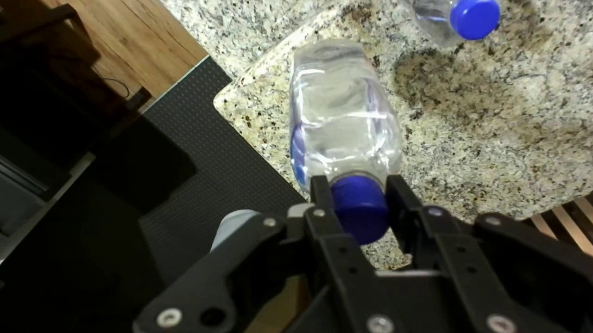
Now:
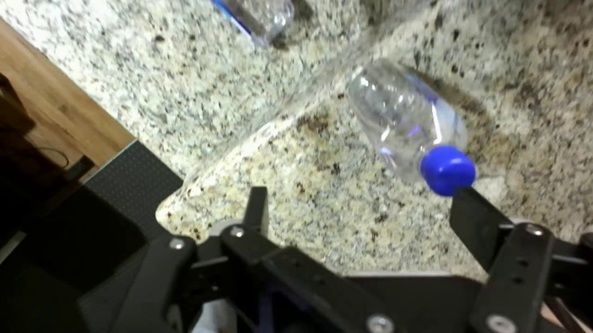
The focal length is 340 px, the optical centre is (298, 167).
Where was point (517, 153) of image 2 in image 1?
[560, 50]
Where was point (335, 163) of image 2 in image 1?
[375, 56]
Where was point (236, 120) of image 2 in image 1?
[285, 24]
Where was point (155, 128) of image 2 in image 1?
[213, 30]
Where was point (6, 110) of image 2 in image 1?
[75, 41]
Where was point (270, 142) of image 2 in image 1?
[316, 32]
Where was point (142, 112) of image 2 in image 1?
[202, 13]
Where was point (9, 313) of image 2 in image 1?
[83, 227]
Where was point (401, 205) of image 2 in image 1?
[436, 102]
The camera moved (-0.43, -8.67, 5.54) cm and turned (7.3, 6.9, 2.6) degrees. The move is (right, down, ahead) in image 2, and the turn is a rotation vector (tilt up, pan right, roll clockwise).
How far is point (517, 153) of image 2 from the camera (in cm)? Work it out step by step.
In image 1: (560, 50)
Lens distortion: small
With the camera's turn undone = (560, 50) rotated by (-7.3, -6.9, -2.6) degrees = (489, 94)
Disparity in y = 94 − 153 = -59 px
Pixels from centre = 94 − 167 = -73 px
Depth = (focal length × move down − pixels from centre × move ahead) / disparity = (340 × (-8.67) − (-73) × 5.54) / (-59) = (-2947.8 − (-404.42)) / (-59) = -2543.38 / (-59) = 43.1 cm
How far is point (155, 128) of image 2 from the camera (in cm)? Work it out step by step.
In image 1: (213, 30)
Lens distortion: small
With the camera's turn undone = (213, 30) rotated by (-7.3, -6.9, -2.6) degrees = (167, 79)
Disparity in y = 79 − 128 = -49 px
Pixels from centre = 79 − 167 = -88 px
Depth = (focal length × move down − pixels from centre × move ahead) / disparity = (340 × (-8.67) − (-88) × 5.54) / (-49) = (-2947.8 − (-487.52)) / (-49) = -2460.28 / (-49) = 50.2 cm
